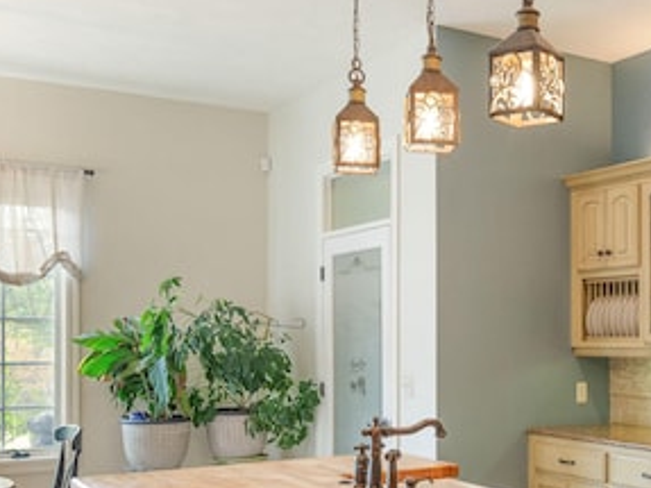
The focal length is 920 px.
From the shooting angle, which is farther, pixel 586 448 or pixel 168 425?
pixel 168 425

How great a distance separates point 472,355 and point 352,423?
3.63ft

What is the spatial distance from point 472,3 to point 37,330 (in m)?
3.41

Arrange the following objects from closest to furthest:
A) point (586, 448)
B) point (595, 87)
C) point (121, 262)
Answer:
point (586, 448)
point (595, 87)
point (121, 262)

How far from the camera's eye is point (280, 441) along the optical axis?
571 cm

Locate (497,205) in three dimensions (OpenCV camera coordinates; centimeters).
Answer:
(93, -21, 492)

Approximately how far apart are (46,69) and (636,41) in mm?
3468

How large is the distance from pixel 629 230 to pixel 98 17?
2.90 m

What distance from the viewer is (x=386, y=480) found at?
269cm

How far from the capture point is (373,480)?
8.73 feet

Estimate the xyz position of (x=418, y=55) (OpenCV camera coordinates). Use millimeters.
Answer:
(501, -988, 4966)

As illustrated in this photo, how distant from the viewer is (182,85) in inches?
244

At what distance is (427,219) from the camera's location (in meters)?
4.83

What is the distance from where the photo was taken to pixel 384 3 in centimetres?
451

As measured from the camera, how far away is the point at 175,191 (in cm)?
648

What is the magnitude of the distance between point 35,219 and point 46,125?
61cm

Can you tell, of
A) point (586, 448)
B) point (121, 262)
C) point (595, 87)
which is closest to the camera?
point (586, 448)

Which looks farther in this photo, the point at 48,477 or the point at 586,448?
the point at 48,477

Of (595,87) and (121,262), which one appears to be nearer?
(595,87)

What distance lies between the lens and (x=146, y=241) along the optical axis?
636cm

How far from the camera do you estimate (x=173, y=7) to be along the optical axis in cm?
476

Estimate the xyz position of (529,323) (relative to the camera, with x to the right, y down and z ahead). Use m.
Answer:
(1.12, 0.43, 4.95)

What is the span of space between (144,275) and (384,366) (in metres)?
1.98
